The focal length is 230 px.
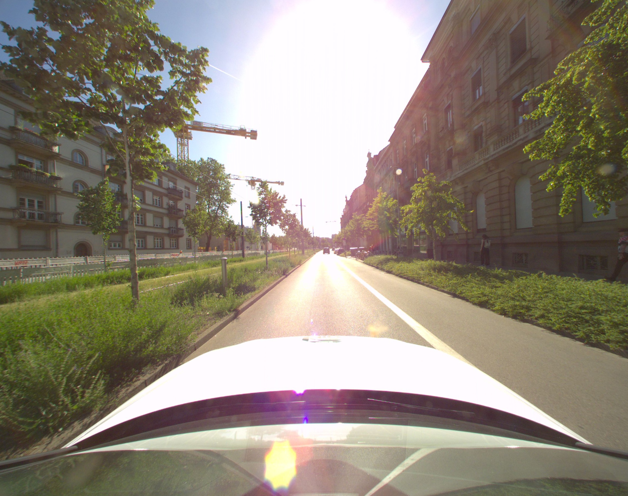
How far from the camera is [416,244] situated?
28.0 metres

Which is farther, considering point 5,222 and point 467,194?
point 5,222

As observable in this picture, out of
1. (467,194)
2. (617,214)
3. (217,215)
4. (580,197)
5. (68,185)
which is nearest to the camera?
(617,214)

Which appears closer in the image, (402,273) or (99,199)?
(402,273)

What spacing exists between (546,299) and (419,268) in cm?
701

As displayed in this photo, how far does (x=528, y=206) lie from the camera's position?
1249 centimetres

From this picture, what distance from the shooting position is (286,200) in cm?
1380

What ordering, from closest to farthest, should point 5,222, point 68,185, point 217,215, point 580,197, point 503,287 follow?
point 503,287 < point 580,197 < point 5,222 < point 68,185 < point 217,215

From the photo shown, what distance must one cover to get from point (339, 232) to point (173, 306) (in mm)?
71399

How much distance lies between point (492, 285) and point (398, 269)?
6.87 m

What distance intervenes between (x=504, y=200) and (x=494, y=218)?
1.08 meters

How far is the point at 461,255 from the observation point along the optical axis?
1772 cm

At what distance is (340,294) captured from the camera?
7952 mm

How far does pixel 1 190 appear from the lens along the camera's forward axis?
60.3 ft

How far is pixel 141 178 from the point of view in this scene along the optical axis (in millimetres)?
4226

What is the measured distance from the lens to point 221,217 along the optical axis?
52043mm

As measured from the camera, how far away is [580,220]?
32.5 ft

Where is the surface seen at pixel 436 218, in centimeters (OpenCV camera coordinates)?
(670, -159, 1335)

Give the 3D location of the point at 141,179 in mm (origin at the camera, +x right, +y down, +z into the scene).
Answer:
(-3179, -1197, 4230)

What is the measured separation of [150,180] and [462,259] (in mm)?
19436

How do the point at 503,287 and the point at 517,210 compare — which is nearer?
the point at 503,287

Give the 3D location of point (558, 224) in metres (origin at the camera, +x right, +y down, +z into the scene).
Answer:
(10.73, -0.98, 10.52)

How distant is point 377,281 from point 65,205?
30.4m
